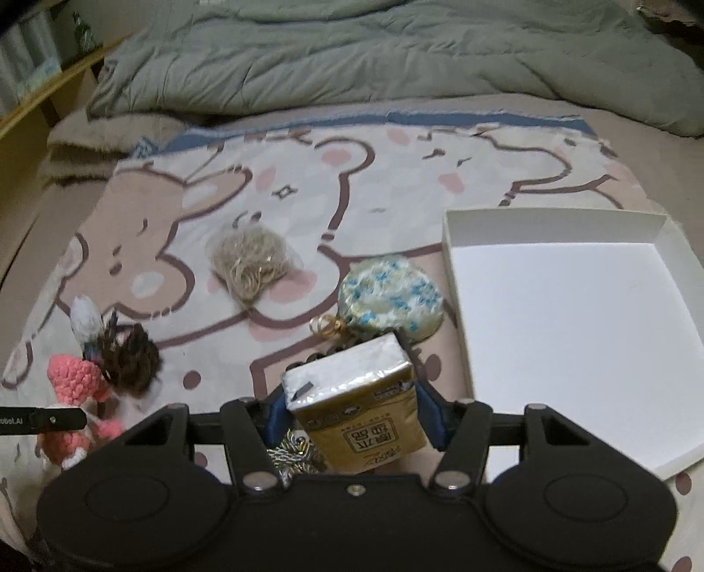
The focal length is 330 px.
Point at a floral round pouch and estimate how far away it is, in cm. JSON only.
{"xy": [390, 299], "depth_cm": 27.2}
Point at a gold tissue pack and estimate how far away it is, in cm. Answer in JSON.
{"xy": [356, 396], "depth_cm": 11.7}
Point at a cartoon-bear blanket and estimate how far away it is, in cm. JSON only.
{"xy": [352, 185], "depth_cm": 40.2}
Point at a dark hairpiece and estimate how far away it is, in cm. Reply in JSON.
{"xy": [131, 360], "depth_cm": 24.8}
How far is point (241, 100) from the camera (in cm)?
57.4
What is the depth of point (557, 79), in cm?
51.0
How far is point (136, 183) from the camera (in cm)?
47.2
